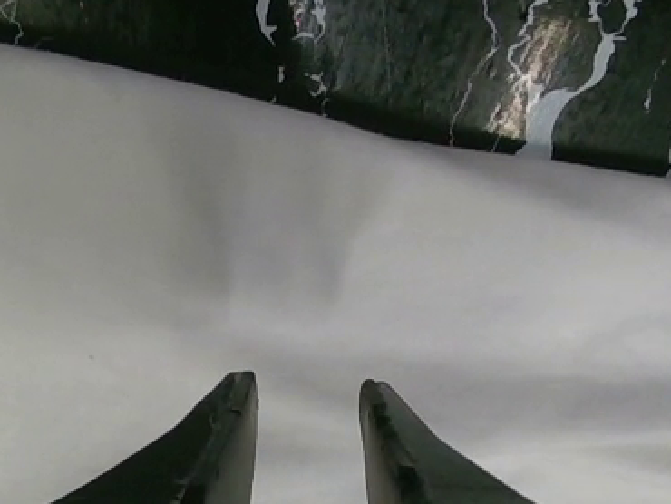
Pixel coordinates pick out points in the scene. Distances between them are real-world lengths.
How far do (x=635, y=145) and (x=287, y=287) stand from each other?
0.287ft

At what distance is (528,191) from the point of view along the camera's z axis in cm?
16.1

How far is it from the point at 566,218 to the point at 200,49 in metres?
0.090

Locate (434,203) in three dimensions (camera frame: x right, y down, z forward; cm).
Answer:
(2.2, -1.0, 15.8)

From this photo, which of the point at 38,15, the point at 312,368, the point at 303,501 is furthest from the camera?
the point at 303,501

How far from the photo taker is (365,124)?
0.491ft

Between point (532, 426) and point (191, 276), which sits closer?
point (191, 276)

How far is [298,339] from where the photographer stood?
0.565 ft

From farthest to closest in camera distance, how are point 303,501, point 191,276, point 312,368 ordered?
point 303,501
point 312,368
point 191,276

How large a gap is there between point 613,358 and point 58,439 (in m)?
0.151

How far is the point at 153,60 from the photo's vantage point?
13.3cm

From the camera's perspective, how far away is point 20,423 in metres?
0.169

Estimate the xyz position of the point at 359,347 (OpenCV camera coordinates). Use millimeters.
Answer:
(6, 24, 177)

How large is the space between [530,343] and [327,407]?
0.057 m

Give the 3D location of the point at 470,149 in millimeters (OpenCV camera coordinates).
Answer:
(29, -22, 155)

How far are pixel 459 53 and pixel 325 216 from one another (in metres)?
0.043

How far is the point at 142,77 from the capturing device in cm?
13.3

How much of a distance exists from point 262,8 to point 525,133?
2.53 inches

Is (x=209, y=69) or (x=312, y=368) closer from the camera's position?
(x=209, y=69)

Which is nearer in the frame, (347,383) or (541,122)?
(541,122)

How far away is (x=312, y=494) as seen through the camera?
0.675ft

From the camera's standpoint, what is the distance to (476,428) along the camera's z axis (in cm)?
20.4

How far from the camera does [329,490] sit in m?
0.207
